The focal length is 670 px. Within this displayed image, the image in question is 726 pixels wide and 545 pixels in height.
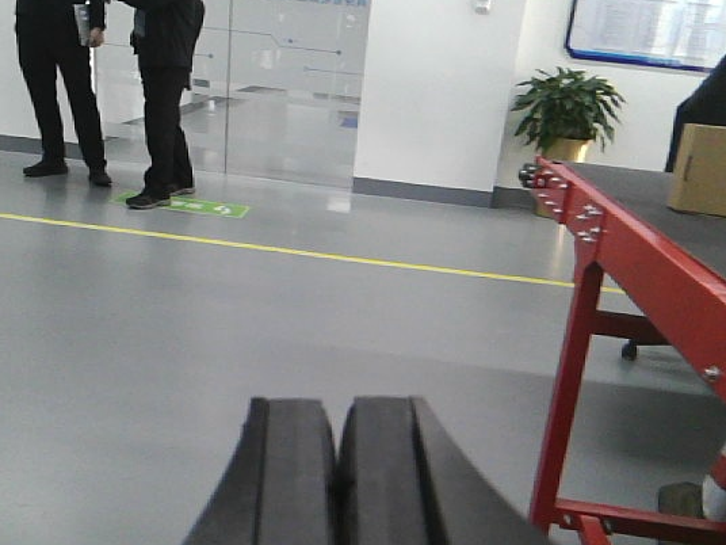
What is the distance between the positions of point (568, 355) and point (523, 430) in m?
0.678

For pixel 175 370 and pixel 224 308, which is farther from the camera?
pixel 224 308

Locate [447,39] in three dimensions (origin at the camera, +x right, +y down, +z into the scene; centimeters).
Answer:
(51.9, -142.9, 413.8)

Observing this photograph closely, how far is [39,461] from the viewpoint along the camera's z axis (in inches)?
60.60

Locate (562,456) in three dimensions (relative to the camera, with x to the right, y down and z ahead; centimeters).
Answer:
(39.5, 36.4, 135.8)

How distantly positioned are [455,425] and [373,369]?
1.181ft

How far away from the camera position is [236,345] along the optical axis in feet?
7.196

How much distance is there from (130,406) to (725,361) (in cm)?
147.6

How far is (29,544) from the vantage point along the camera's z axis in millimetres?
1306

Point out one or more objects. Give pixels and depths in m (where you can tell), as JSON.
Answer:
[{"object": "red table", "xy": [642, 279], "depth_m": 0.999}, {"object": "grey floor", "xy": [106, 369], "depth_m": 1.952}, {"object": "package", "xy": [719, 171], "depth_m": 1.214}, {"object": "framed board", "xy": [675, 8]}, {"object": "potted plant", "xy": [568, 103], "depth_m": 4.015}]

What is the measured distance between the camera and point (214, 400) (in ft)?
6.117

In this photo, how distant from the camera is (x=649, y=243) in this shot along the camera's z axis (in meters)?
1.004

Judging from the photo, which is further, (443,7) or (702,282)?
(443,7)

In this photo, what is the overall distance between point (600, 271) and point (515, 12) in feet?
10.696

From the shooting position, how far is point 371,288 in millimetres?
2828

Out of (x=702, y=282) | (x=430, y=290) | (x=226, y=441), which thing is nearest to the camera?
(x=702, y=282)

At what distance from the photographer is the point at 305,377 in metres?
2.047

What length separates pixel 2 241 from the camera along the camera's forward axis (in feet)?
9.386
